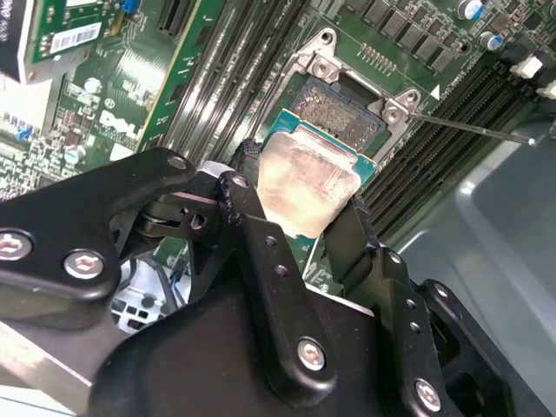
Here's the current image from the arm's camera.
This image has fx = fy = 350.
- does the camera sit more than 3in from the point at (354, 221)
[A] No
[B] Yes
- [B]
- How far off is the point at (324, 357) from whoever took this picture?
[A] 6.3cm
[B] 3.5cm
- [A]
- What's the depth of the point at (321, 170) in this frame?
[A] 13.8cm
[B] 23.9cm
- [A]
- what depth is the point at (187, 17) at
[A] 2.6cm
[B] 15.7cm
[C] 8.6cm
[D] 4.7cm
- [B]
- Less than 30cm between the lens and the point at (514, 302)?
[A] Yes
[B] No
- [A]
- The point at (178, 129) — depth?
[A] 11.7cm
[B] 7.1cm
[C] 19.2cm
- [C]
